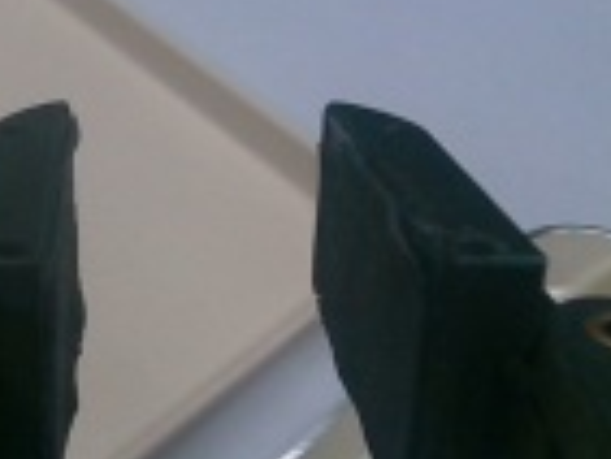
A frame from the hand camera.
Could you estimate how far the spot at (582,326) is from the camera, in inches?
about 3.0 inches

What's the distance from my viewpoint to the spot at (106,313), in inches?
about 9.6 inches

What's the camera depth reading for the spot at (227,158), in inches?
about 11.4 inches

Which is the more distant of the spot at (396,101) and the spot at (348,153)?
the spot at (396,101)

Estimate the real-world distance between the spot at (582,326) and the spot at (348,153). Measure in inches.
about 1.0 inches

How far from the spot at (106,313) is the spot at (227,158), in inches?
about 2.7 inches

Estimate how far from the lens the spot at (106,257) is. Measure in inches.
about 10.1 inches

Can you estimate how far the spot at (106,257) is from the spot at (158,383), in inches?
about 1.6 inches

